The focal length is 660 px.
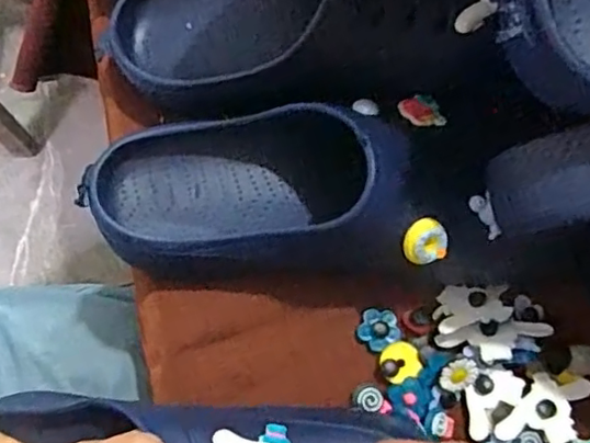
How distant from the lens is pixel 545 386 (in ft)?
1.28

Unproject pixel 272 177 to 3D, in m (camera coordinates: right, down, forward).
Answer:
(-0.014, -0.027, 0.404)

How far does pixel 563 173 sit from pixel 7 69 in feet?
3.45

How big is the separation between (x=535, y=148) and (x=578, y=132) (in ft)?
0.06

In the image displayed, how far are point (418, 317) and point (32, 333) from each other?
0.28 m

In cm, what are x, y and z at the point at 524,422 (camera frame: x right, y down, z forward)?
(13.1, 11.5, 38.2)

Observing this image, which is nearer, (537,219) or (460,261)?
(537,219)

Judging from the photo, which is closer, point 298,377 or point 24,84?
point 298,377

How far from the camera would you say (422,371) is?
39.2cm

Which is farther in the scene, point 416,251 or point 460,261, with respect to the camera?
point 460,261

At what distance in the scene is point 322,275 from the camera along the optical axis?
1.343 feet

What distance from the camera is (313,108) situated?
0.35 meters

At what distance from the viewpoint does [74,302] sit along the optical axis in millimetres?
516

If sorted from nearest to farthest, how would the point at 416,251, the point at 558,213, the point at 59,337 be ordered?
1. the point at 558,213
2. the point at 416,251
3. the point at 59,337

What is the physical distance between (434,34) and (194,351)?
0.742ft

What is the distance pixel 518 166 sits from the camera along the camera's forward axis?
304mm

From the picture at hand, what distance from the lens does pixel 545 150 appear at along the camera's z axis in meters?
0.29

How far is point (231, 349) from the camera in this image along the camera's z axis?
0.40m

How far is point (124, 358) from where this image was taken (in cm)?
48.2

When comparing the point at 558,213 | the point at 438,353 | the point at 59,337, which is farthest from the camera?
the point at 59,337

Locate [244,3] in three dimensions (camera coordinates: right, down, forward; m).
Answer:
(-0.031, -0.133, 0.408)

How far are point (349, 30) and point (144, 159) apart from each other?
0.461 ft

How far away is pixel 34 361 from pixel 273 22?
0.931ft
